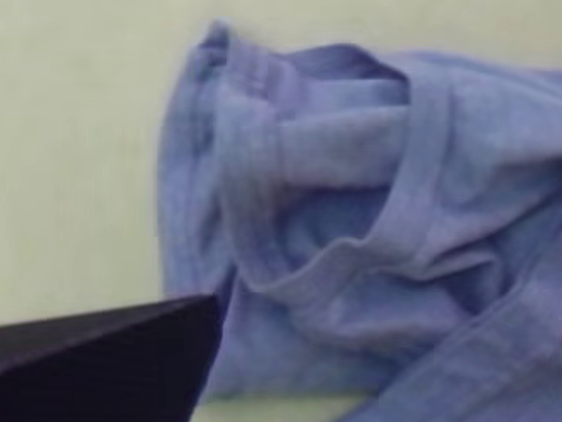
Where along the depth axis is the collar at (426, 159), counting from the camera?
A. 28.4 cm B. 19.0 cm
B
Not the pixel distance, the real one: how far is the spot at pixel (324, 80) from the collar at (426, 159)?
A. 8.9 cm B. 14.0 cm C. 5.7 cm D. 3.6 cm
C
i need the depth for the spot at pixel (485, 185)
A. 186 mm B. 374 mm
A
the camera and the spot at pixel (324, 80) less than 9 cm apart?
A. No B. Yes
A
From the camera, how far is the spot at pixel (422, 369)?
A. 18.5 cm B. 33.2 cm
A
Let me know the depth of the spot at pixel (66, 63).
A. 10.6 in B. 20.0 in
A
